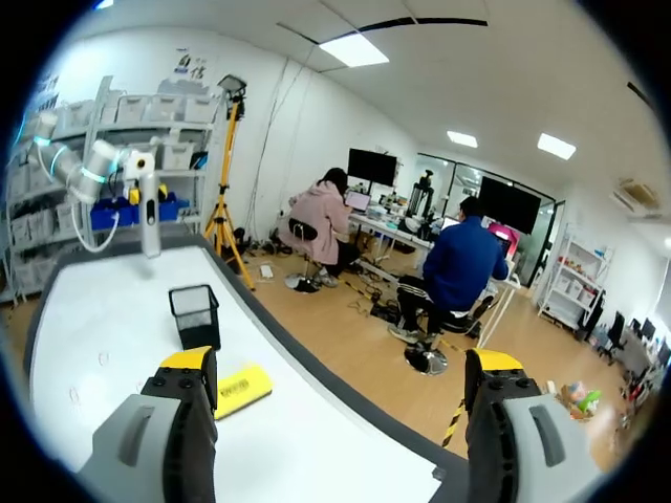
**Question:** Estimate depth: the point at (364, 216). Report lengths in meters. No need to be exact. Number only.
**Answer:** 2.2

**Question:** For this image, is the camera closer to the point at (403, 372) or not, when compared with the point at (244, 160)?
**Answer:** Yes

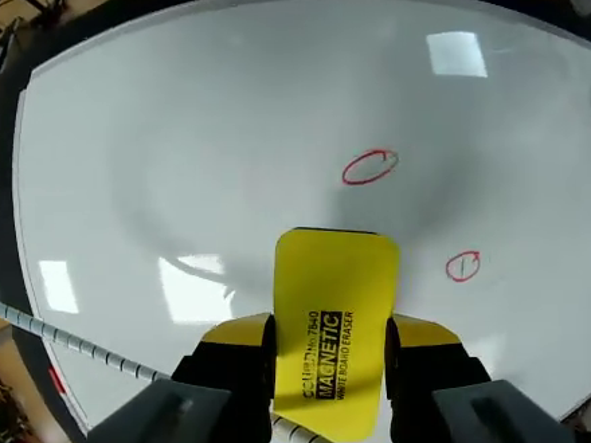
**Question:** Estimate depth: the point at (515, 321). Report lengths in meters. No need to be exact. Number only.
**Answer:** 0.2

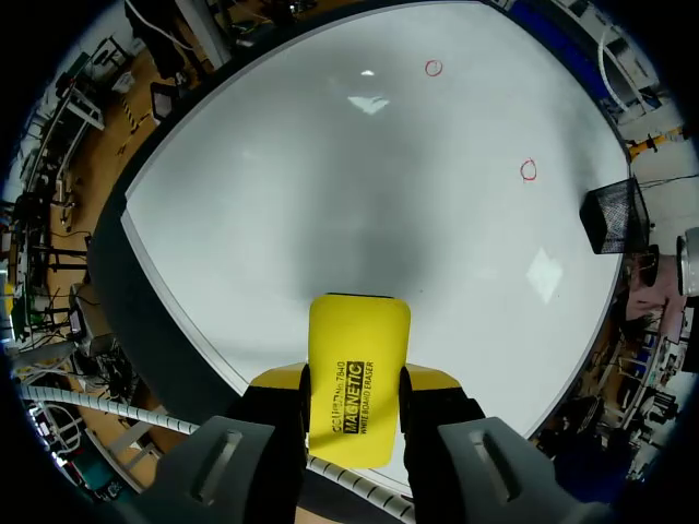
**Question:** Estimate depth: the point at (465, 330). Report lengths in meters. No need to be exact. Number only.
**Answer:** 0.2

